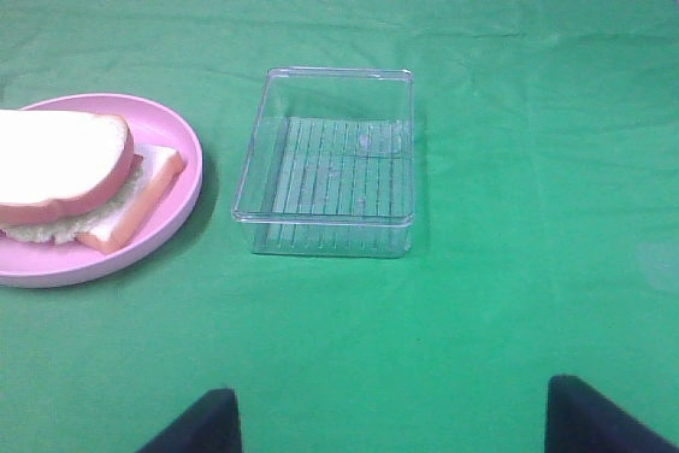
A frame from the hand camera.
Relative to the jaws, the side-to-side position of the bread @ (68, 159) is 23.1 centimeters to the left.
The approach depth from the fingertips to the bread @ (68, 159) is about 35.8 centimeters.
